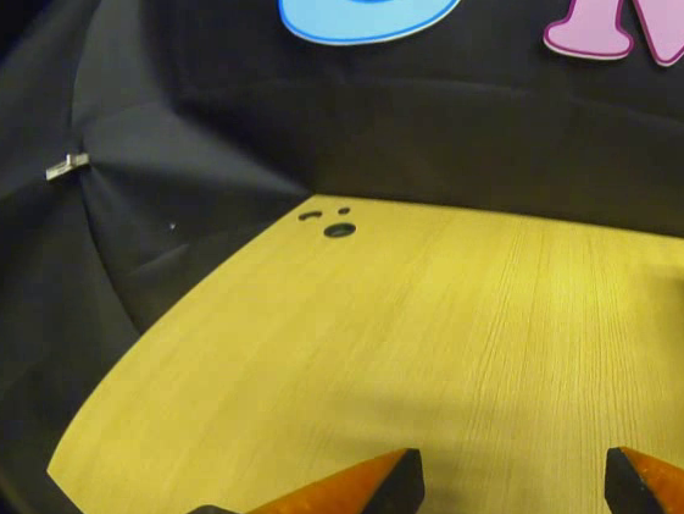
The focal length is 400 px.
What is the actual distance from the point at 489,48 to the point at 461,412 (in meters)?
0.495

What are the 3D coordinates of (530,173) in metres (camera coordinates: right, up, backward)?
(0.271, 0.147, -0.522)

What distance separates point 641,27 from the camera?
0.301 meters

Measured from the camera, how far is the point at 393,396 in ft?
1.121

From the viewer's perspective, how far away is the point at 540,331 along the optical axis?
1.236 feet

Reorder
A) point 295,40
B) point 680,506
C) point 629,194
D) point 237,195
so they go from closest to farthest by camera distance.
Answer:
point 680,506
point 629,194
point 295,40
point 237,195

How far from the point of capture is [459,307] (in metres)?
0.443

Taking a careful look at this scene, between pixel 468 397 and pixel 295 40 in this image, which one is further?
pixel 295 40

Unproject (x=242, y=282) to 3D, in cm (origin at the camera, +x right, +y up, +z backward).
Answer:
(-15.2, -3.9, -57.3)

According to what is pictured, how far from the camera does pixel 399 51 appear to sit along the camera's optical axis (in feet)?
1.605

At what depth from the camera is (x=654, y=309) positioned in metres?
0.361

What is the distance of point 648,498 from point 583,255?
1.689 ft

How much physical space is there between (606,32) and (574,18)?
0.045 meters

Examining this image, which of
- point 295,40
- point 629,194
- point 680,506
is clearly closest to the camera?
point 680,506

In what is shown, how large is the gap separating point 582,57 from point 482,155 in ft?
0.733

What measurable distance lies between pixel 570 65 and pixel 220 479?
64.3cm

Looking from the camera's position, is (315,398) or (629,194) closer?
(315,398)

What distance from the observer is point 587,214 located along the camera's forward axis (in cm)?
51.2

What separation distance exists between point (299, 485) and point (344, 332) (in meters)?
0.204

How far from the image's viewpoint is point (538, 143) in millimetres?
484

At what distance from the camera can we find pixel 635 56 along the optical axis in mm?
330

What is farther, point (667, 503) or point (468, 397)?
point (468, 397)

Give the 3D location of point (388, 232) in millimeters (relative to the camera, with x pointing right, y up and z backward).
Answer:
(76, 45, -645)
